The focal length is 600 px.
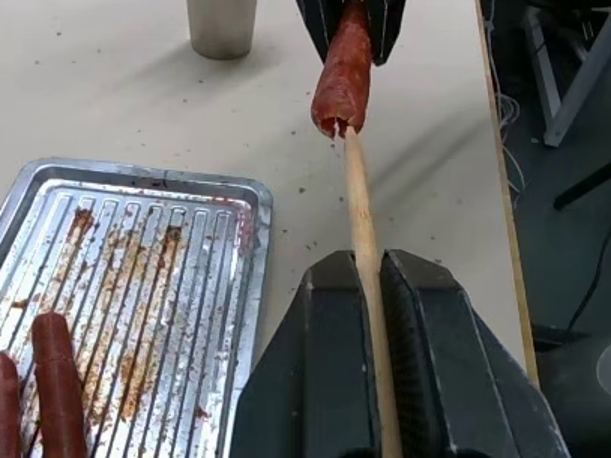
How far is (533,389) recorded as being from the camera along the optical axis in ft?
0.218

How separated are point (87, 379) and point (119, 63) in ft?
0.841

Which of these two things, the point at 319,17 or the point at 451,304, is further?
the point at 319,17

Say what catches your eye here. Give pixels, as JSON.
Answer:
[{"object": "wooden skewer", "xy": [364, 265]}]

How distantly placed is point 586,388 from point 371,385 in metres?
0.429

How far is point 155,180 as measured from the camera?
13.42 inches

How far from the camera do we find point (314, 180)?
0.369 metres

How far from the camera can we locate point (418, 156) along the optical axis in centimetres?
39.8

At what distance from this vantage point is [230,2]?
0.416 m

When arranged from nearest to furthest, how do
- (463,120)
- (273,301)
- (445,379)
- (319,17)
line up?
(445,379), (319,17), (273,301), (463,120)

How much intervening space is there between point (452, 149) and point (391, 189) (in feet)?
0.221

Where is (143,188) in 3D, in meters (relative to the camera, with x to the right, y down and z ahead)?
(-0.093, -0.023, 0.342)

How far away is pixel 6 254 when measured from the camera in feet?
0.999

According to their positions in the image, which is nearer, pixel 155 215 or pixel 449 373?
pixel 449 373

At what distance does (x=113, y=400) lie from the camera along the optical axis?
10.14 inches

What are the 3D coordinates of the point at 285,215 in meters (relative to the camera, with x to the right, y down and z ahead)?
(-0.012, -0.008, 0.345)

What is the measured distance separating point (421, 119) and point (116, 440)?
296 millimetres

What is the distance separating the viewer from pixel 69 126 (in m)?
0.381
